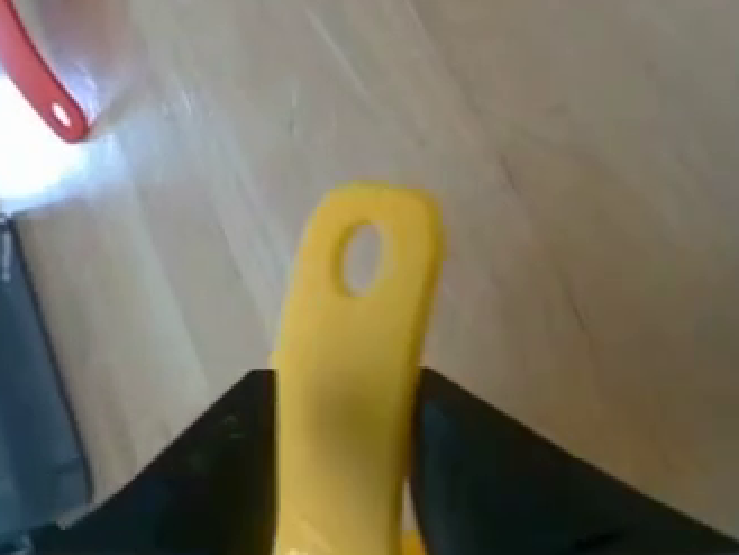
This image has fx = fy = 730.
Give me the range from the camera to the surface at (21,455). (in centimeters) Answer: about 34.8 centimeters
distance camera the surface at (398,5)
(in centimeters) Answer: about 13.3 centimeters
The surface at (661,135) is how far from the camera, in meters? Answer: about 0.101 meters
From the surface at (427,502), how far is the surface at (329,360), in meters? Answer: about 0.025 meters
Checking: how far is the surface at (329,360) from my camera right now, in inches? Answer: about 4.3 inches
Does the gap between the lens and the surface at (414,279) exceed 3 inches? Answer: yes
